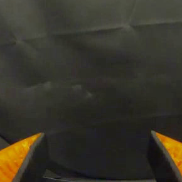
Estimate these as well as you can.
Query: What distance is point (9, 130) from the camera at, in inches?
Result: Around 28.1 in
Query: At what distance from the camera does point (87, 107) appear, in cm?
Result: Around 69.5 cm
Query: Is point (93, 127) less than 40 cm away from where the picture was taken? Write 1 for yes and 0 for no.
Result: 0
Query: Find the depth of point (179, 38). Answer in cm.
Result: Around 55.7 cm
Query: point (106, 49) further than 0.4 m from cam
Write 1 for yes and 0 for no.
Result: 1
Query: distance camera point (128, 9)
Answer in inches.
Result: Around 20.4 in
